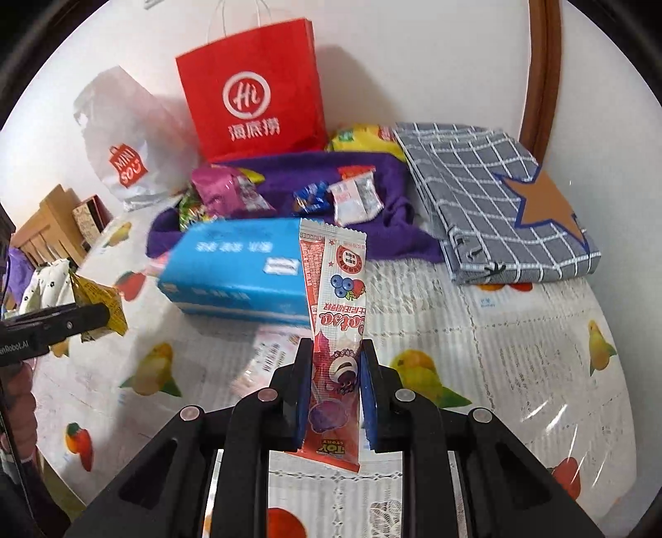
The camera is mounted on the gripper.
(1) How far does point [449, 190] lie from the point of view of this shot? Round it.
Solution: Approximately 27 cm
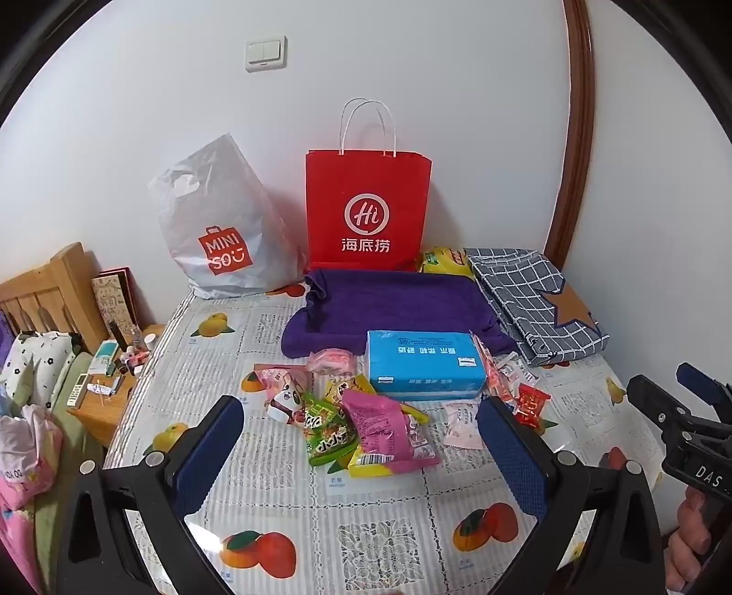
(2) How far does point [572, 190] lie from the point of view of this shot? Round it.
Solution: Approximately 56 cm
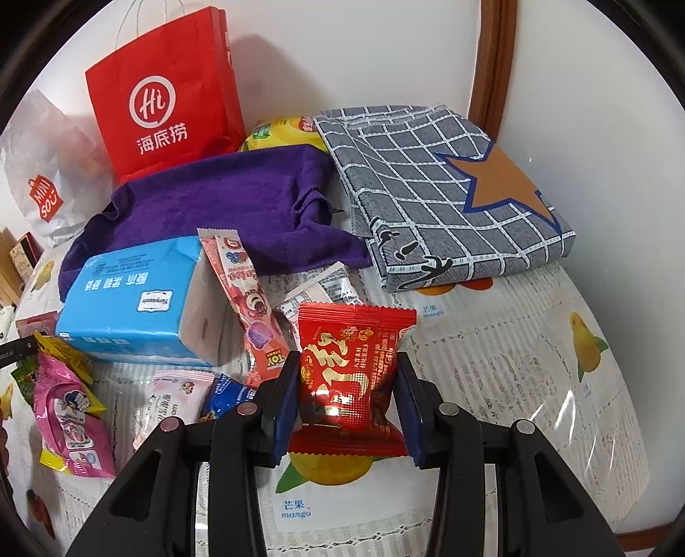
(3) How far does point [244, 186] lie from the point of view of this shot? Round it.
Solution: Approximately 31 cm
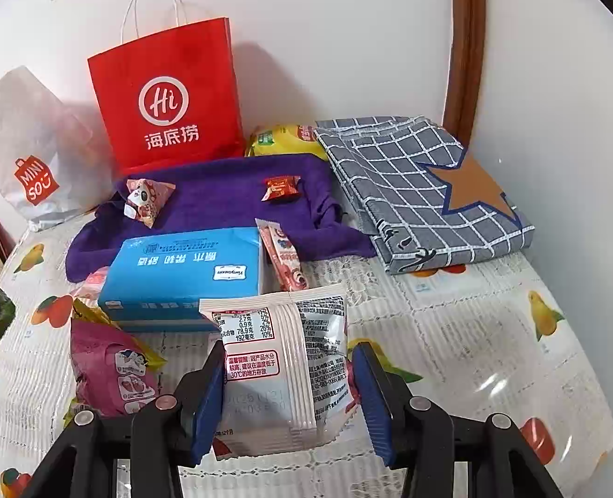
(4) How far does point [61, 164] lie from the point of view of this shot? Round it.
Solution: Approximately 33 cm
